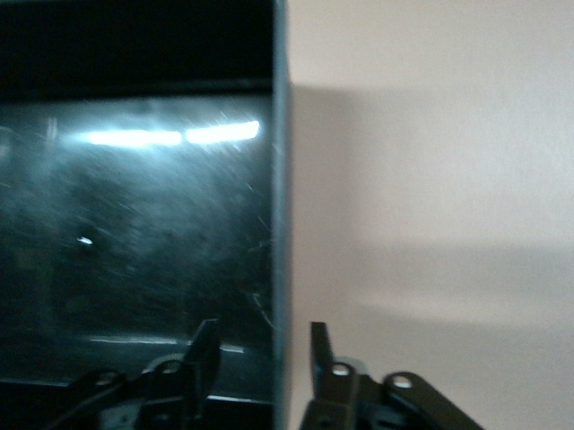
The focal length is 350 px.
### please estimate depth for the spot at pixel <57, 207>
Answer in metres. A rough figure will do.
around 0.26 m

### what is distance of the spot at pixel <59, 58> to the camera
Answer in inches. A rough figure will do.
around 8 in

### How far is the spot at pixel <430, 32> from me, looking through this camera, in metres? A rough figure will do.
around 0.22 m

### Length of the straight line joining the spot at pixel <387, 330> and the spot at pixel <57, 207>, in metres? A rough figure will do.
around 0.26 m

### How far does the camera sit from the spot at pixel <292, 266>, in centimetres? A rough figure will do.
around 24 cm

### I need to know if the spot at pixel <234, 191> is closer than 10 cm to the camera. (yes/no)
no

